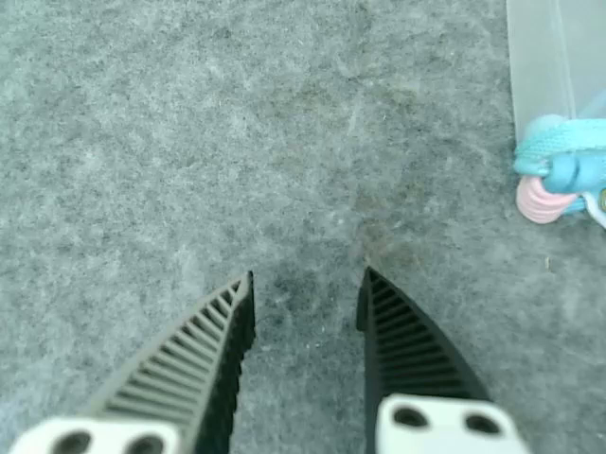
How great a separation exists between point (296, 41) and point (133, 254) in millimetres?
104

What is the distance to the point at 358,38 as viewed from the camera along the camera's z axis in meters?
0.170

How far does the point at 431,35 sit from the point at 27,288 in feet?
0.591

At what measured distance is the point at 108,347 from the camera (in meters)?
0.150

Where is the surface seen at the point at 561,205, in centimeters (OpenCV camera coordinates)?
(8.6, -0.9, 14.3)

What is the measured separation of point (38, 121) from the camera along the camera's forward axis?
17.1 cm

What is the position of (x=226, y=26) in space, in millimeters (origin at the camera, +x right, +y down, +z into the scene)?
(-31, -84, 174)

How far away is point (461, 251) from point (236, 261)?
0.080 m

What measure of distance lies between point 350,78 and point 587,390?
13.5 centimetres

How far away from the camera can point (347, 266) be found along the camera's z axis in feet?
0.495

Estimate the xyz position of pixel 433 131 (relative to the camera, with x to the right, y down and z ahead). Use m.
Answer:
(0.048, -0.037, 0.159)

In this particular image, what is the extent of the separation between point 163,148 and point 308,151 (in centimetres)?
5.6

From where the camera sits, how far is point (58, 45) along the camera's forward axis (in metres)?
0.178

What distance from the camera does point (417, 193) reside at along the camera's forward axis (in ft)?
0.508

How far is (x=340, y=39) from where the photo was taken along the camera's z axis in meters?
0.170

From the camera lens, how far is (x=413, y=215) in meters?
0.153

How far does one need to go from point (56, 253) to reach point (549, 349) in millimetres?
176

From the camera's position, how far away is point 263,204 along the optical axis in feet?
0.517
